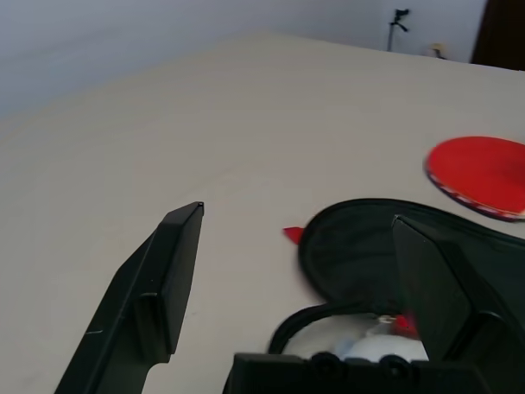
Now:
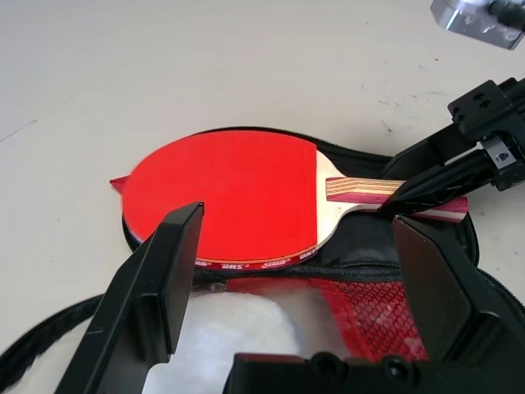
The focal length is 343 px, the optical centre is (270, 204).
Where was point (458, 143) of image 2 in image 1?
out of view
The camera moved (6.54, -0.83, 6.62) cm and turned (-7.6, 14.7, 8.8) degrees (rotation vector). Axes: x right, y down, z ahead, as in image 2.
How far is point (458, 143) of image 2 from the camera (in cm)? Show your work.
In image 1: out of view, so can't triangulate
Estimated depth ≈ 24.7 cm
